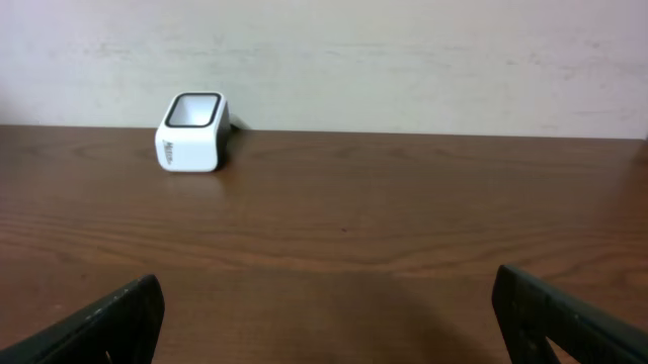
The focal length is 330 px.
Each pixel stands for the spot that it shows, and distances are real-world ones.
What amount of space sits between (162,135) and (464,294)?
0.425m

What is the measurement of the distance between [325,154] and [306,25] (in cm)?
21.0

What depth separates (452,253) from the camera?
1.130 ft

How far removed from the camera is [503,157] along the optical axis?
1.760 feet

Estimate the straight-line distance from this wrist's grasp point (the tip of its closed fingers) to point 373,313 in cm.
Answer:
20.9

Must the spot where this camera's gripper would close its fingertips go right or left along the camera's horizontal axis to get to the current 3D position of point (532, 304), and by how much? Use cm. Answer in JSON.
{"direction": "right", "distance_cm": 5.2}

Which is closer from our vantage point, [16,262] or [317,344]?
[317,344]

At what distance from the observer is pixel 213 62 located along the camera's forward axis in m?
0.565

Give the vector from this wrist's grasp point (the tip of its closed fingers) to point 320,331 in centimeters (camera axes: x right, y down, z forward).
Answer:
(0.0, 8.9, 17.4)

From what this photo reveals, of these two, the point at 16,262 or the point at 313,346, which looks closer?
the point at 313,346

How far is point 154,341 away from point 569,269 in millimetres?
379

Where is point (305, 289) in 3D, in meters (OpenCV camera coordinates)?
(-0.015, 0.102, 0.305)

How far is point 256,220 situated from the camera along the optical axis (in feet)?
1.285

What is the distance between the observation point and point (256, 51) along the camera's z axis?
553mm

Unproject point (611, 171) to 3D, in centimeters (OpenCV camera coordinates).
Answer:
(44.2, -1.4, 49.6)

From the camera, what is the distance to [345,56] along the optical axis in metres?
0.550

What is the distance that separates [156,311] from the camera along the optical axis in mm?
91

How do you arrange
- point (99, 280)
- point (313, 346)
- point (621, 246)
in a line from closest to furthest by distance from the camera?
point (313, 346) → point (99, 280) → point (621, 246)

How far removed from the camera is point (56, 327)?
0.064 metres

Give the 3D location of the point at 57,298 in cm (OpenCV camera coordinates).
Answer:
(-24.0, 10.8, 29.6)

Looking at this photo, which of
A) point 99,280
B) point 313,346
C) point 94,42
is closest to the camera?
point 313,346

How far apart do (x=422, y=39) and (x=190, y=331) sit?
0.517 meters

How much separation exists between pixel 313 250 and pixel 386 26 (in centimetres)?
38.2

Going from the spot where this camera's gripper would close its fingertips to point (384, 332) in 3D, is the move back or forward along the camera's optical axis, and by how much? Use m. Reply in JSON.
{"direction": "forward", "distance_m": 0.173}

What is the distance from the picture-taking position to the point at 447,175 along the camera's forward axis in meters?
0.484

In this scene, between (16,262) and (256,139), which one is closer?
(16,262)

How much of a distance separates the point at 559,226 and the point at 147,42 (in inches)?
26.26
